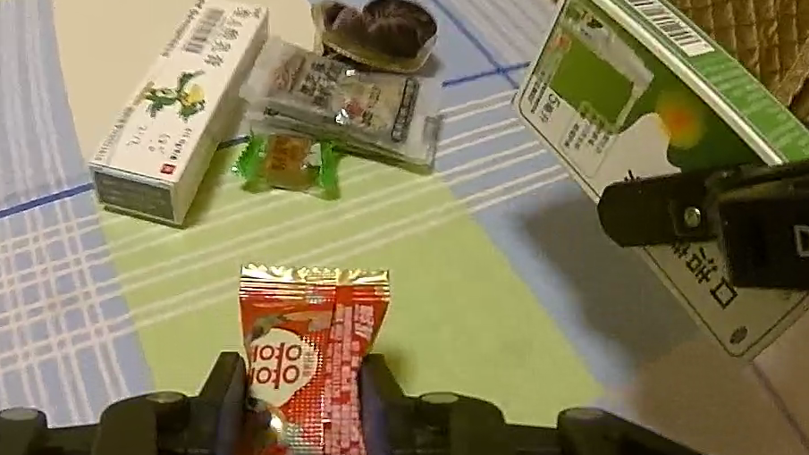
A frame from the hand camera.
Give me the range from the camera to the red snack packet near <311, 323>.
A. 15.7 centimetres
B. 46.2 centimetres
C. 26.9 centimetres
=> A.
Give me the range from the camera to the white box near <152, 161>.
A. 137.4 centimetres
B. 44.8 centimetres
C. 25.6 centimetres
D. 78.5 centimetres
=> C.
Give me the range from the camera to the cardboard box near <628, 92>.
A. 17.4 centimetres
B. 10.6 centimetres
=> A.
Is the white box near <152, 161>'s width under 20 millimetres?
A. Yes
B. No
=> B.
